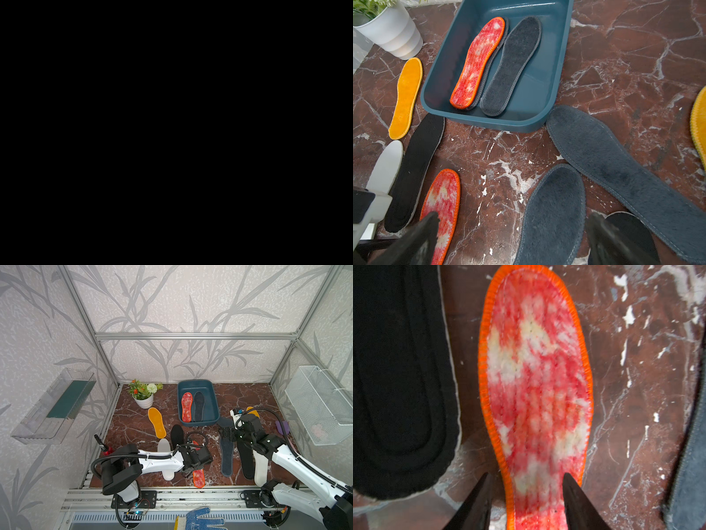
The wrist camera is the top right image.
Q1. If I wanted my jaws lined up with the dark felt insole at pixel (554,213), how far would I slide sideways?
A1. Right by 6.3 centimetres.

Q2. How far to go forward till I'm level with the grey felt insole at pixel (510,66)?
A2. 28.7 centimetres.

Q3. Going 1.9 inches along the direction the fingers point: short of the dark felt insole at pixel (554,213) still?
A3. Yes.

